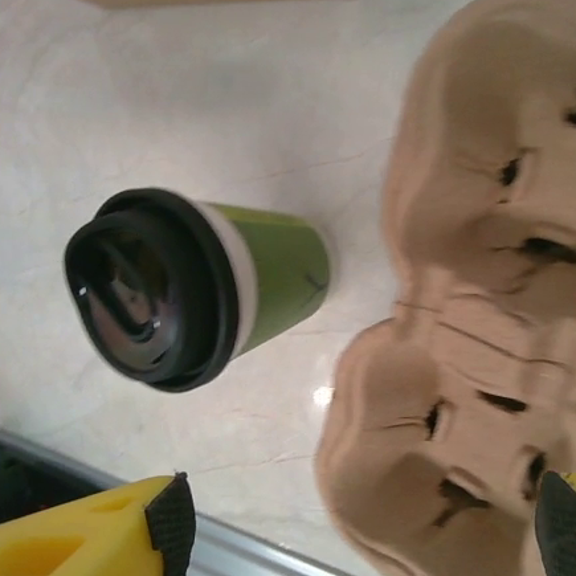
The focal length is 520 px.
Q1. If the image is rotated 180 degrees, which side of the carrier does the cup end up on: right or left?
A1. right

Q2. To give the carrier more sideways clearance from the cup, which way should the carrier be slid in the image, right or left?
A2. right

